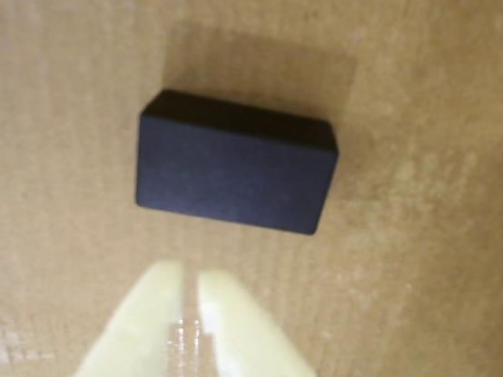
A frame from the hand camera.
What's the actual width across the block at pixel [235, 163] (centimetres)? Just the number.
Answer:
2.2
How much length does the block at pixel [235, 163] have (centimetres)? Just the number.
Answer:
3.4
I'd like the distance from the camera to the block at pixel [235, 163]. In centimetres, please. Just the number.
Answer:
13.4
